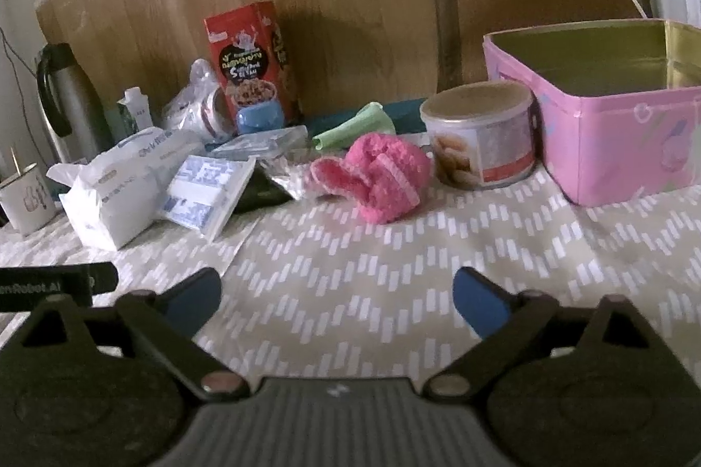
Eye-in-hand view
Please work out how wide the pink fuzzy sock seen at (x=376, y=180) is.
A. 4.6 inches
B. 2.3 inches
B. 2.3 inches
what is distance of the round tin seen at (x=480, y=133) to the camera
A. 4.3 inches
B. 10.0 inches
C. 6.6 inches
B. 10.0 inches
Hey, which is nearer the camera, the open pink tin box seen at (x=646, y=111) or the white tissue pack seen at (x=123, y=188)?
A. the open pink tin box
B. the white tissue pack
A. the open pink tin box
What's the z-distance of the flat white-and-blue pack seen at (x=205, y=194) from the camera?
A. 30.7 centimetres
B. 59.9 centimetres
A. 30.7 centimetres
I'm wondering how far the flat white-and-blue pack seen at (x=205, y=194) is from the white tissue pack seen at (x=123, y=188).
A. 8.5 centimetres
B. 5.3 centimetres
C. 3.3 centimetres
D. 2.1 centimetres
A. 8.5 centimetres
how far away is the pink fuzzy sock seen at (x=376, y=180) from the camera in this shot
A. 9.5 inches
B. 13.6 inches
A. 9.5 inches
